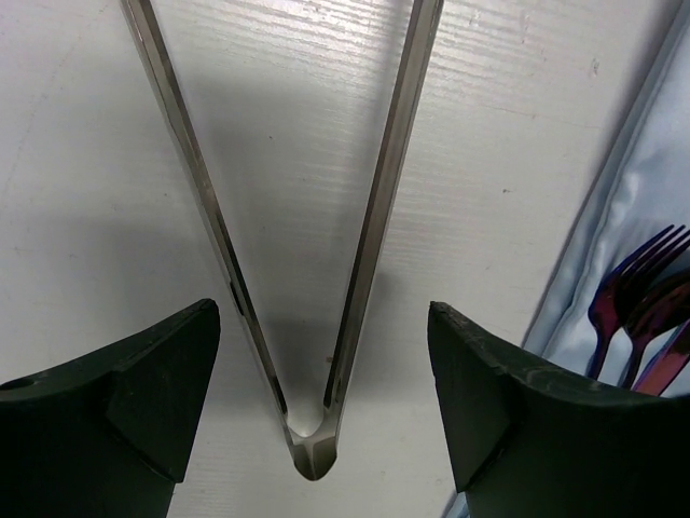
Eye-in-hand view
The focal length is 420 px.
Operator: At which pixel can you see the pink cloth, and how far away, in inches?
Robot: Not in this picture.
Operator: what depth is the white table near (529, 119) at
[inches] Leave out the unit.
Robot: 6.0
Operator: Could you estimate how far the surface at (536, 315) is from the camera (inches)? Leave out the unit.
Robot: 7.5
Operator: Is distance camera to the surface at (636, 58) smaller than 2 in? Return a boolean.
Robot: False
